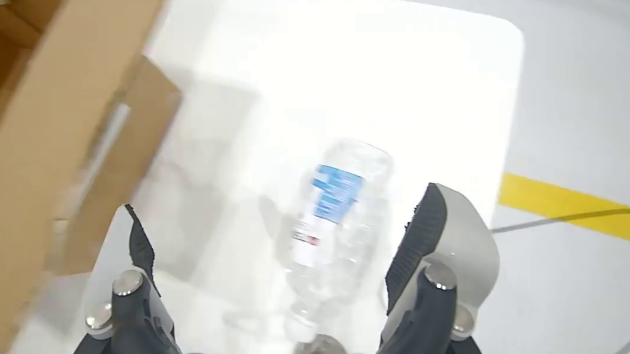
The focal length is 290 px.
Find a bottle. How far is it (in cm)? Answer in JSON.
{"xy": [344, 204], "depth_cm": 24.2}
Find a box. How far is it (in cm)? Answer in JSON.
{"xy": [45, 115], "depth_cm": 15.7}
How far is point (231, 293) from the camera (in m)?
0.292
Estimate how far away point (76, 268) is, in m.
0.285
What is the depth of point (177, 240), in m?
0.312
